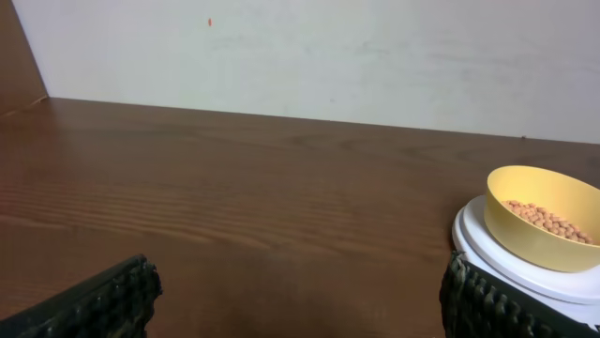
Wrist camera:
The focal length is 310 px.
1. Along the gripper's pointing direction, would the bowl @ (534, 235) lie beyond a 19 centimeters advance? Reply YES or NO.
NO.
2. Am I to the right of the bowl @ (534, 235), meaning I should slide left? Reply YES or NO.
NO.
